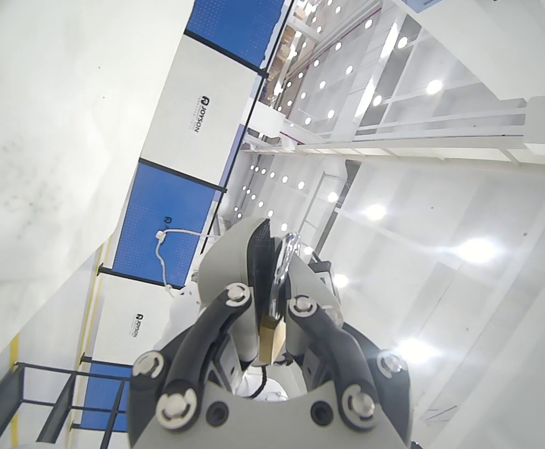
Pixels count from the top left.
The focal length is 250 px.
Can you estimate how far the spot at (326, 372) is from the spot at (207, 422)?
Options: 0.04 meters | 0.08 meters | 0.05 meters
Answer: 0.04 meters
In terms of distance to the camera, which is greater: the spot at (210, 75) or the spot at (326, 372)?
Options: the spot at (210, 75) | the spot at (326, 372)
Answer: the spot at (210, 75)
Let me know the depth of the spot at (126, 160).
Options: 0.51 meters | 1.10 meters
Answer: 0.51 meters
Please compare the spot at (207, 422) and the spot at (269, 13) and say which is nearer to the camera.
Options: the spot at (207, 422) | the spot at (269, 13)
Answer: the spot at (207, 422)
